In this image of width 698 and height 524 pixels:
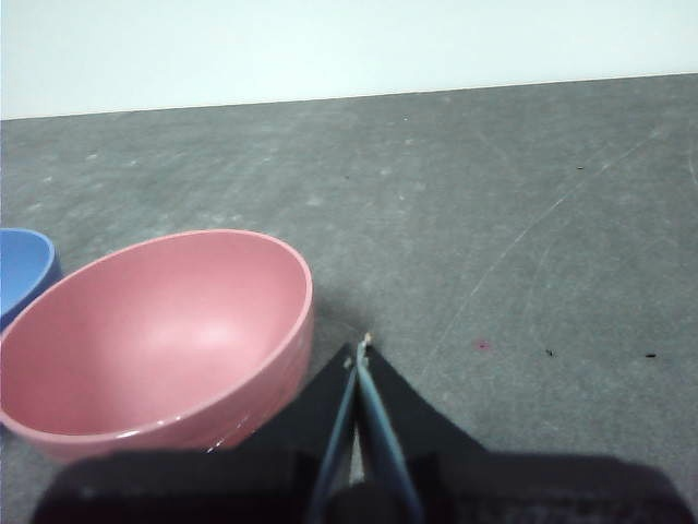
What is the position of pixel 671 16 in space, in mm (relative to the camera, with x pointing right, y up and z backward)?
(409, 318, -639)

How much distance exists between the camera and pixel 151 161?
625mm

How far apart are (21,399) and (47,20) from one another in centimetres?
77.3

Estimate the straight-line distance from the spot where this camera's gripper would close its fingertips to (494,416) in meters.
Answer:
0.152

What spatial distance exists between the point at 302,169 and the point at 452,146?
17.0cm

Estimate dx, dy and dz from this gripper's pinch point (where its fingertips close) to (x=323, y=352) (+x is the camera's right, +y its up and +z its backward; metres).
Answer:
(-0.022, -0.032, -0.176)

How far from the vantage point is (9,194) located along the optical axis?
0.585 m

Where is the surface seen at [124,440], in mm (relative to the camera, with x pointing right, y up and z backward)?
(-81, -63, -172)

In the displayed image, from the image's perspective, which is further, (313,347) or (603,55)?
(603,55)

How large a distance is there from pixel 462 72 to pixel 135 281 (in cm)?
58.8

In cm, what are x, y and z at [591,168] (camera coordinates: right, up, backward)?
(22.2, 8.7, -46.9)

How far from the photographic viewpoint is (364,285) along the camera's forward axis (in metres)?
0.362

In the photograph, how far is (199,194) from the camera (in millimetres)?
526

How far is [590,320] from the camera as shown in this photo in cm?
30.4

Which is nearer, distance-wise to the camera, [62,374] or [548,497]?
[548,497]

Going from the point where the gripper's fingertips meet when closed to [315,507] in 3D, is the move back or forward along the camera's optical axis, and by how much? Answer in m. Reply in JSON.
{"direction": "back", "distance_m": 0.060}

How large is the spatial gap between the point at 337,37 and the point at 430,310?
1.758ft

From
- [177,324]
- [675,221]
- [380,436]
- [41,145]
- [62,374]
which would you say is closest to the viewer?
[380,436]

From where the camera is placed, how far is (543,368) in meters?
0.278

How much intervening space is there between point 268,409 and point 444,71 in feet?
2.097

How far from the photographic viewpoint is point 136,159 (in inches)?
24.99

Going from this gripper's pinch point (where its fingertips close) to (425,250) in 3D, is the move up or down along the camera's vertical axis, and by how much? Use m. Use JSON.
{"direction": "up", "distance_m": 0.034}

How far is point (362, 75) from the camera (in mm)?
747

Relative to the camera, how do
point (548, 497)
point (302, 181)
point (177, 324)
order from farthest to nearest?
point (302, 181), point (177, 324), point (548, 497)

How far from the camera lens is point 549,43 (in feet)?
2.239

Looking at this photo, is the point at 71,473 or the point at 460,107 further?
the point at 460,107

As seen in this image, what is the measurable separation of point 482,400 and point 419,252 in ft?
0.487
